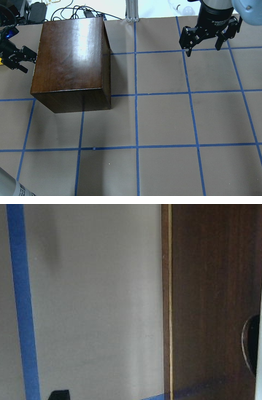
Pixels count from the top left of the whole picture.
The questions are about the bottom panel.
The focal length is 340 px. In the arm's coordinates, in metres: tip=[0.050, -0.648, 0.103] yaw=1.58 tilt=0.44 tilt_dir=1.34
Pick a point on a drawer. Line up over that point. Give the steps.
Drawer: pixel (223, 280)
Where the gripper would land: (103, 324)
Error right in the picture ≈ 0.051 m
Error up in the picture ≈ 0.044 m
Picture right, in the arm's axes = (cos(yaw), sin(yaw)) = (cos(1.58), sin(1.58)) = (-0.009, 1.000)
Picture up, in the arm's axes = (-sin(yaw), cos(yaw)) = (-1.000, -0.009)
Move = error right · picture right + error up · picture up = 0.051 · (-0.009, 1.000) + 0.044 · (-1.000, -0.009) = (-0.044, 0.051) m
Goal = tip + move = (0.050, -0.648) + (-0.044, 0.051) = (0.006, -0.597) m
Length of the move = √((-0.044)² + 0.051²) = 0.067 m
Already lined up (within 0.02 m)? 0.067 ≥ 0.02, so no
